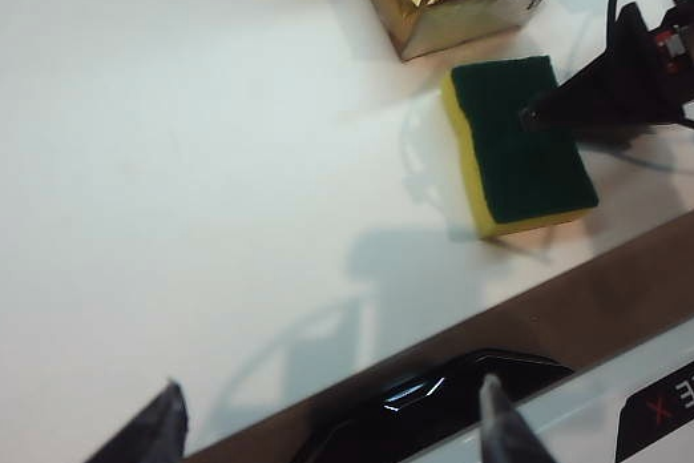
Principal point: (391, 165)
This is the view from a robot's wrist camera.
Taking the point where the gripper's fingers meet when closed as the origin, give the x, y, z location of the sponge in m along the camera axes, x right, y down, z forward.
(0.089, -0.029, 0.260)
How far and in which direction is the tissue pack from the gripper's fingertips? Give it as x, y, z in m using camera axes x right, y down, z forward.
(0.036, -0.134, 0.258)
